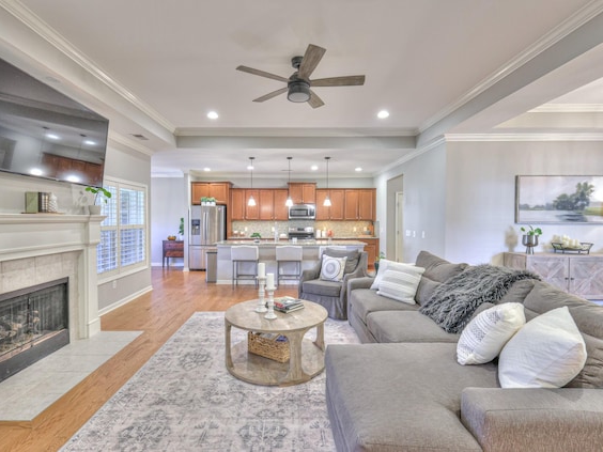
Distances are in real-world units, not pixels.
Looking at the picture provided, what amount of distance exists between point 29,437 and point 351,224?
8.03m

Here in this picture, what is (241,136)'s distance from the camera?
212 inches

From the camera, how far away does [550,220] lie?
4792 millimetres

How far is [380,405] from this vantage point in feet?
4.57

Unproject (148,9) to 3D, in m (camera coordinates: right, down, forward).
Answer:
(-1.10, -1.55, 2.11)

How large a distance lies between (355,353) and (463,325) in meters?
0.99

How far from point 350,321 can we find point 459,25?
122 inches

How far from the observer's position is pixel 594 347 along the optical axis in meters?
1.41

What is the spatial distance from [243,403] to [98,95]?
3.26 m

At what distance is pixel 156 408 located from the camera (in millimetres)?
2112

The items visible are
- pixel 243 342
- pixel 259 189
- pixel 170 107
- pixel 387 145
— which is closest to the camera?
pixel 243 342

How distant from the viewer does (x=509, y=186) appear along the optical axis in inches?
189

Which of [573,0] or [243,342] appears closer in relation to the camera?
[573,0]

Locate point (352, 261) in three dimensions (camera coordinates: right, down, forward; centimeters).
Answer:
(73, 52, 448)

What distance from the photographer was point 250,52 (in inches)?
107

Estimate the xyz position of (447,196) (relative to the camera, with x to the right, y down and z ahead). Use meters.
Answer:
(2.22, -0.46, 4.76)

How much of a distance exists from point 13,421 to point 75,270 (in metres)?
1.66

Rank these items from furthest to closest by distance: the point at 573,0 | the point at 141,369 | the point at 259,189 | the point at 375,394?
the point at 259,189 → the point at 141,369 → the point at 573,0 → the point at 375,394

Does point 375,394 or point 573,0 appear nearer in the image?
point 375,394

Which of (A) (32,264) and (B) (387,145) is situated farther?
(B) (387,145)

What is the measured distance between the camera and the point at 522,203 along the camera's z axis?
4.78m

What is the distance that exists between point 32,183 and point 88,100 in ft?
3.34

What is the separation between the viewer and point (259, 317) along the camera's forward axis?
2617 millimetres
